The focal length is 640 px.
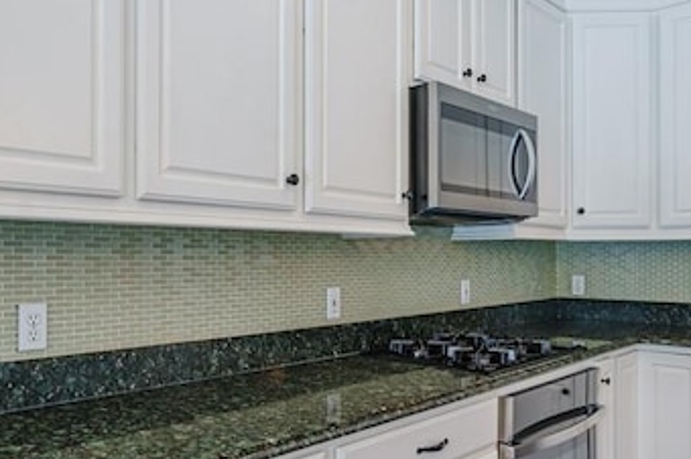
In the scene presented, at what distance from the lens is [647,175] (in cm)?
307

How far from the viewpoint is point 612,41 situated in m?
3.09

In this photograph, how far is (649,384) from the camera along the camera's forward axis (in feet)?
9.27

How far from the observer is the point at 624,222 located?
10.1ft

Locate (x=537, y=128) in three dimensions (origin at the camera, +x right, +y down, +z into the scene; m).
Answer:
(0.76, -0.40, 2.68)

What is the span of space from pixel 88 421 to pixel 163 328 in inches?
16.1

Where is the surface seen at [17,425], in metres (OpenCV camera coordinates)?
(-0.69, 0.41, 1.26)

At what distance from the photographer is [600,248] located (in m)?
3.55

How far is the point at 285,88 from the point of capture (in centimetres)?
162

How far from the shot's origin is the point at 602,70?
10.2 ft

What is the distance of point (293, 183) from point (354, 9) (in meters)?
0.56

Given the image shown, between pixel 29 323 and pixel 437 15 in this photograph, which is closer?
pixel 29 323

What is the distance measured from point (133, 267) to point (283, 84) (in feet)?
2.00

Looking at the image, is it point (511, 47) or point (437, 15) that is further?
point (511, 47)

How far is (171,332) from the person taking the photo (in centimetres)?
171

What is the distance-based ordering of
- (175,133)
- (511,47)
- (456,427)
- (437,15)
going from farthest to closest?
(511,47) > (437,15) > (456,427) > (175,133)

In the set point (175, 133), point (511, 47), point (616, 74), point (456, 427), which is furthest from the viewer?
point (616, 74)

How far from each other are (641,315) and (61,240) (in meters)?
2.93

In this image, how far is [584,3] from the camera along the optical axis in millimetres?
3081

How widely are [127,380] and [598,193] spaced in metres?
2.36

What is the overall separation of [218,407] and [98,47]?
84cm

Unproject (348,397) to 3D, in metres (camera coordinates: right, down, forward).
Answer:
(0.00, 0.43, 1.60)

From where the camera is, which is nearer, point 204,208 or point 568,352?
point 204,208
